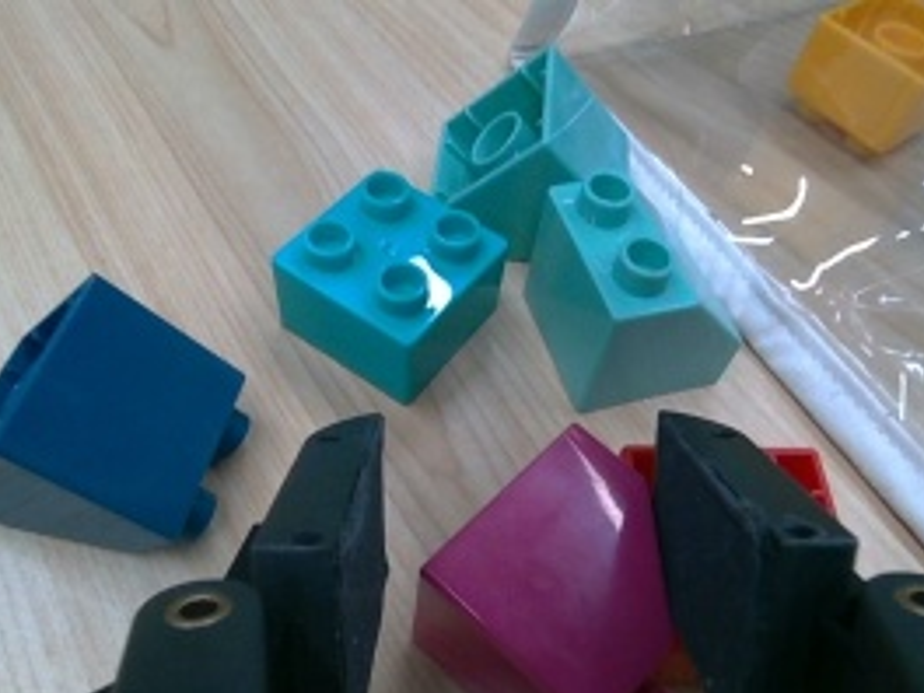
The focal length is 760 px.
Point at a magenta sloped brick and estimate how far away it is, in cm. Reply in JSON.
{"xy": [540, 586], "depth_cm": 8.7}
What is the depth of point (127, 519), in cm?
11.0
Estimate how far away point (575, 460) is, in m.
0.10
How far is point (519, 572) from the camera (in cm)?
8.7
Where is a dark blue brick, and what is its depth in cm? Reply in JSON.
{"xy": [92, 411], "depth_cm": 10.9}
